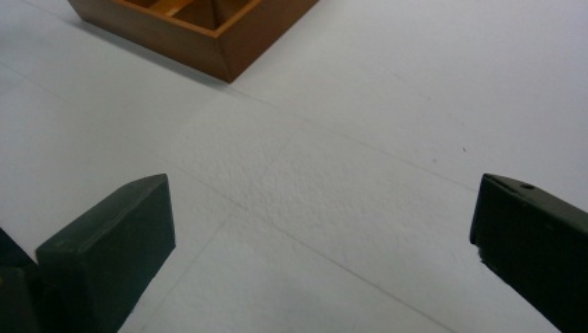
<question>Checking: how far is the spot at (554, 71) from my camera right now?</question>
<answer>approximately 264 millimeters</answer>
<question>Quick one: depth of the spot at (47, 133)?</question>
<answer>approximately 278 millimeters</answer>
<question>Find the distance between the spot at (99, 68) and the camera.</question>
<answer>approximately 325 millimeters</answer>
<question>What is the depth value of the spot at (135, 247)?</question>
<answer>approximately 70 millimeters</answer>
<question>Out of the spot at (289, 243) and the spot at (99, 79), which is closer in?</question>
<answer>the spot at (289, 243)</answer>
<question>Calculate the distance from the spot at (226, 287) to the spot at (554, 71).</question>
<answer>approximately 324 millimeters</answer>
